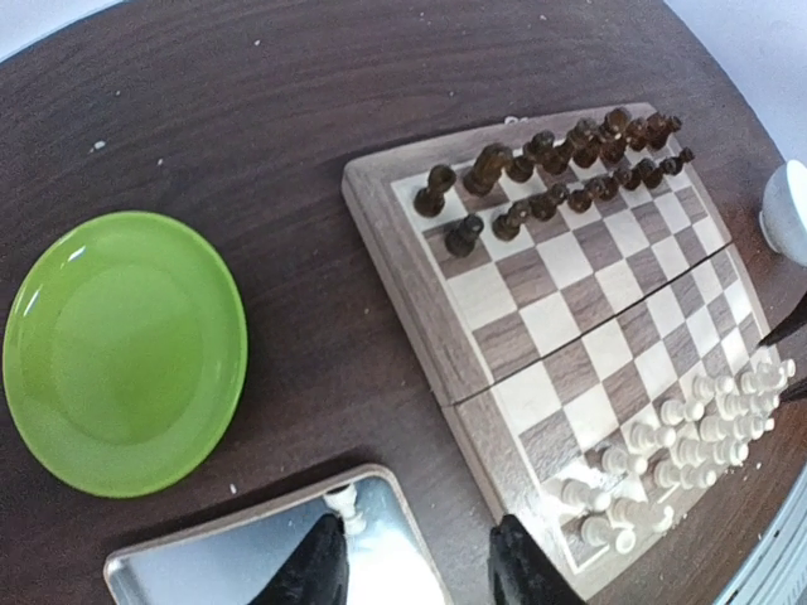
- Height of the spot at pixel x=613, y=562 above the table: 1.0 inches
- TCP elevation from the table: 4.9 inches
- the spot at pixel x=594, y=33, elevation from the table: 0.0 inches
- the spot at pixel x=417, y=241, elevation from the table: 1.0 inches
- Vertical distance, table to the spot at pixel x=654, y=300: 1.0 inches
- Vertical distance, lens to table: 8.8 inches
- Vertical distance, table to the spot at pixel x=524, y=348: 1.0 inches
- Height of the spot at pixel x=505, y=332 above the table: 1.0 inches
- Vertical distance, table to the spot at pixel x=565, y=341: 1.0 inches
